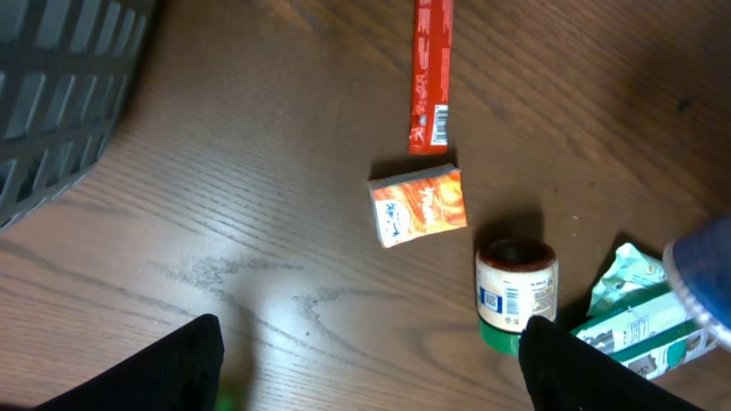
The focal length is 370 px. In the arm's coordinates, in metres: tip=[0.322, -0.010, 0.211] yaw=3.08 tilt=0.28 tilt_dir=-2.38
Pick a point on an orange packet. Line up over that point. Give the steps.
Orange packet: pixel (417, 198)
Where the gripper would land: (315, 179)
Gap right in the picture ≈ 0.078 m
Gap up in the picture ≈ -0.010 m
Picture right, in the arm's axes = (cos(yaw), sin(yaw)) = (cos(3.08), sin(3.08)) = (-0.998, 0.062)
Picture up, in the arm's axes = (-sin(yaw), cos(yaw)) = (-0.062, -0.998)
Move = gap right × picture right + gap up × picture up = 0.078 × (-0.998, 0.062) + (-0.010) × (-0.062, -0.998) = (-0.077, 0.015) m
Target = tip + move = (0.322, -0.010) + (-0.077, 0.015) = (0.245, 0.005) m
Length of the move = √((-0.077)² + 0.015²) = 0.078 m
Lined up before moving (within 0.02 m)? 0.078 ≥ 0.02, so no
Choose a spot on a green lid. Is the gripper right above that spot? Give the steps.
Green lid: pixel (500, 340)
Where the gripper would land: (315, 179)
Gap right in the picture ≈ 0.154 m
Gap up in the picture ≈ -0.136 m
Picture right, in the arm's axes = (cos(yaw), sin(yaw)) = (cos(3.08), sin(3.08)) = (-0.998, 0.062)
Picture up, in the arm's axes = (-sin(yaw), cos(yaw)) = (-0.062, -0.998)
Move = gap right × picture right + gap up × picture up = 0.154 × (-0.998, 0.062) + (-0.136) × (-0.062, -0.998) = (-0.145, 0.145) m
Target = tip + move = (0.322, -0.010) + (-0.145, 0.145) = (0.177, 0.135) m
Length of the move = √((-0.145)² + 0.145²) = 0.205 m
Lined up (within 0.02 m)? 0.205 ≥ 0.02, so no
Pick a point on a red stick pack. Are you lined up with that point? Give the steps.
Red stick pack: pixel (432, 30)
Where the gripper would land: (315, 179)
Gap right in the picture ≈ 0.090 m
Gap up in the picture ≈ 0.117 m
Picture right, in the arm's axes = (cos(yaw), sin(yaw)) = (cos(3.08), sin(3.08)) = (-0.998, 0.062)
Picture up, in the arm's axes = (-sin(yaw), cos(yaw)) = (-0.062, -0.998)
Move = gap right × picture right + gap up × picture up = 0.090 × (-0.998, 0.062) + 0.117 × (-0.062, -0.998) = (-0.097, -0.111) m
Target = tip + move = (0.322, -0.010) + (-0.097, -0.111) = (0.225, -0.121) m
Length of the move = √((-0.097)² + (-0.111)²) = 0.147 m
Lined up (within 0.02 m)? 0.147 ≥ 0.02, so no
